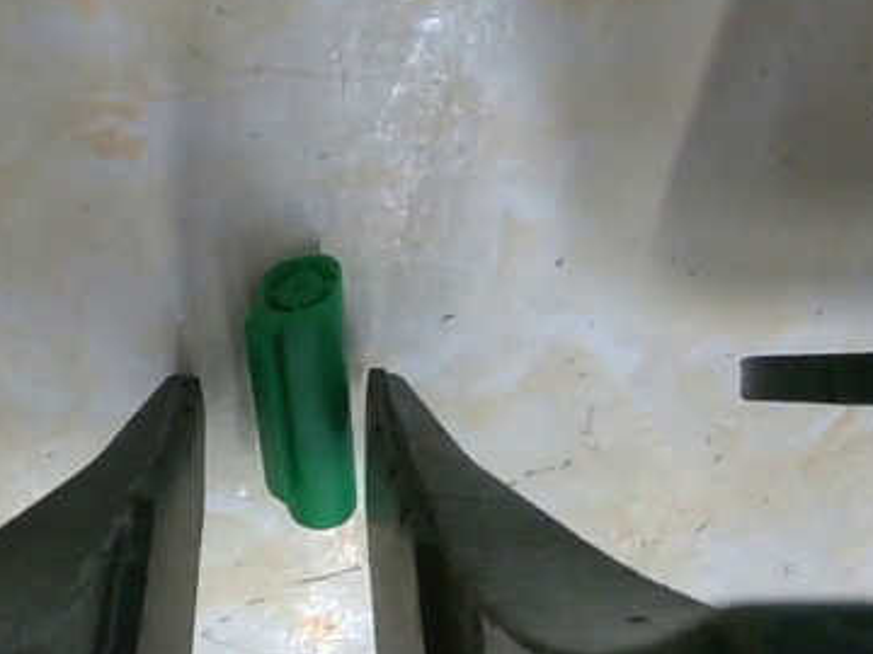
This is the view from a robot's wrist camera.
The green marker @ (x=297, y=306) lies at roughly 0.14 m from the camera.
